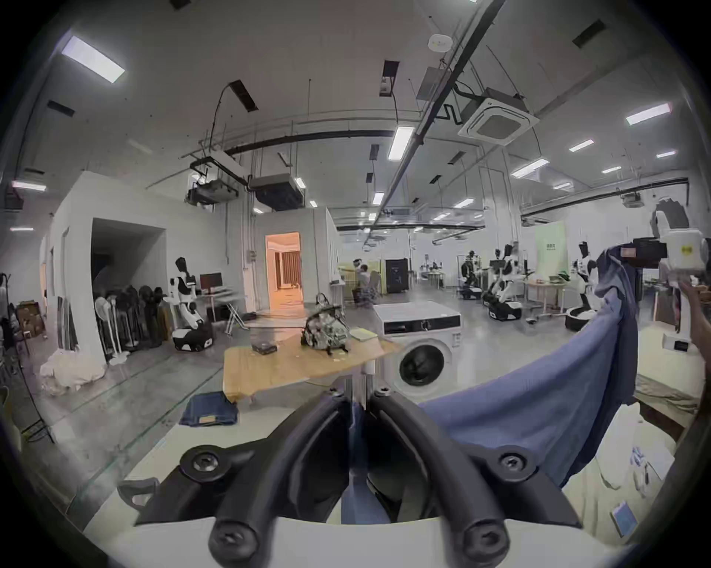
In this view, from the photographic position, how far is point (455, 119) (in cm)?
255.6

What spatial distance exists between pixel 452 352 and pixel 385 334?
546 mm

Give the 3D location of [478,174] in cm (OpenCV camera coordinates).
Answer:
(422.2, -379.4, 582.8)

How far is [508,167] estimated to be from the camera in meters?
5.17

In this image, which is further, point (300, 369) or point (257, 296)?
point (257, 296)

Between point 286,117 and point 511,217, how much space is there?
7192 millimetres

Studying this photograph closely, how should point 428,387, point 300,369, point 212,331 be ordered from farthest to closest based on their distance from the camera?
point 212,331
point 428,387
point 300,369

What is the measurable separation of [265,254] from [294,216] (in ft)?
4.84

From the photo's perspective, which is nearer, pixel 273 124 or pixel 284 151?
pixel 273 124

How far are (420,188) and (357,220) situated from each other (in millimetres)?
3038

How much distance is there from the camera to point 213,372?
214.9 centimetres

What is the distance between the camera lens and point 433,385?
142.7cm

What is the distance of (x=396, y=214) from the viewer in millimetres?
8060

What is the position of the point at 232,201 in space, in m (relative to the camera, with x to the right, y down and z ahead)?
(-3.639, -2.453, 5.230)

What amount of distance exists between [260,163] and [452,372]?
686.6 centimetres

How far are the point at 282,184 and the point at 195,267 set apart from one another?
9.806 ft

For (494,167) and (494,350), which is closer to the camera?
(494,350)

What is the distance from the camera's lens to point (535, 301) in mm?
4231

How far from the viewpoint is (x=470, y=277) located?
626.0 cm

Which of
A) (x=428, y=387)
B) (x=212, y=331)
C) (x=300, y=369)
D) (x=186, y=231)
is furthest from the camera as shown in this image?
(x=186, y=231)

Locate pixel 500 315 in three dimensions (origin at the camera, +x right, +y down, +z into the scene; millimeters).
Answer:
(2952, 623, 3622)

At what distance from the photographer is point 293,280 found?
21.372 ft

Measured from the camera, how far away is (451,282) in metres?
7.71
